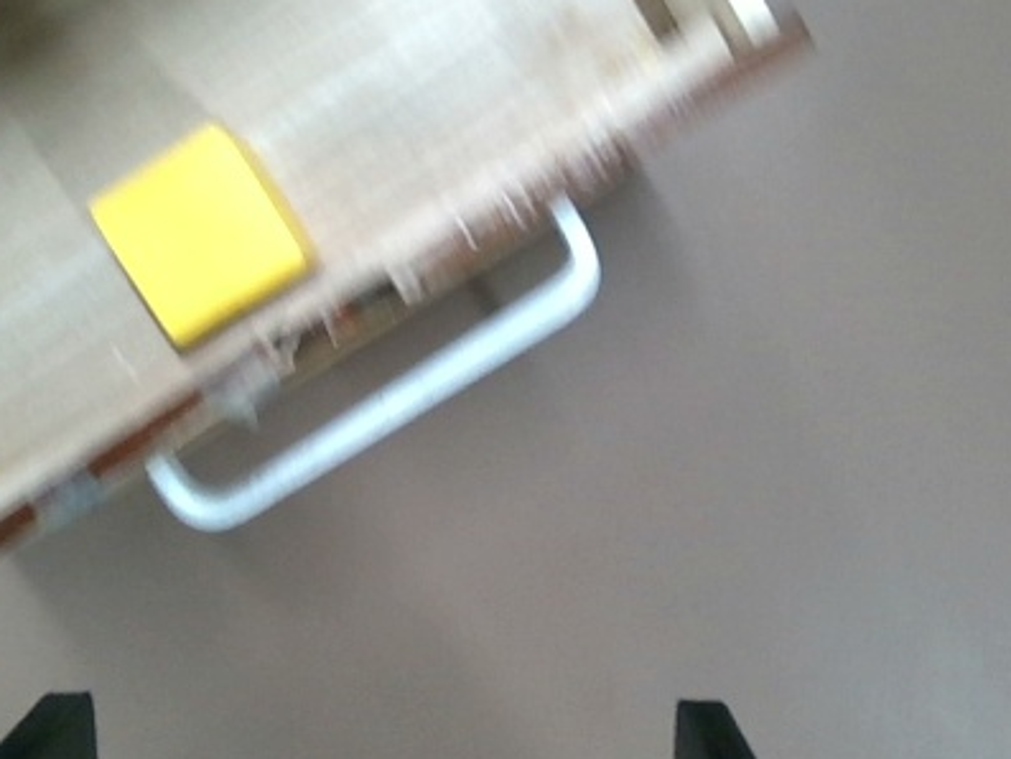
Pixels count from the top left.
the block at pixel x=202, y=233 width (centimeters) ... 5.1
